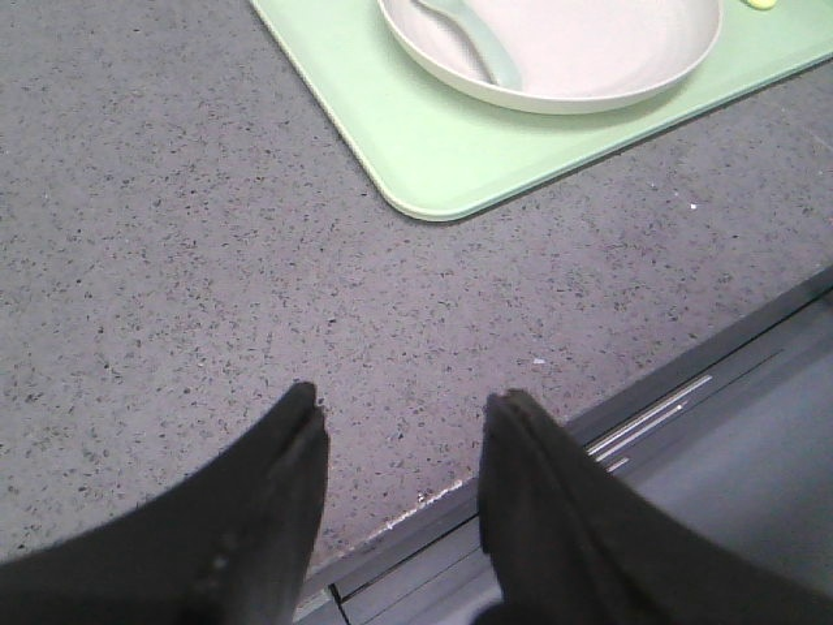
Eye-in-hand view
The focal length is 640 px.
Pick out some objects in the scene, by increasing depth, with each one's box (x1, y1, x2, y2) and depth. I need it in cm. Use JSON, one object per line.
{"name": "light green tray", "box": [251, 0, 833, 221], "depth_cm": 37.1}
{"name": "pale green utensil", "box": [415, 0, 522, 91], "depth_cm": 39.6}
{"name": "white plate", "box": [377, 0, 722, 115], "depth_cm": 41.8}

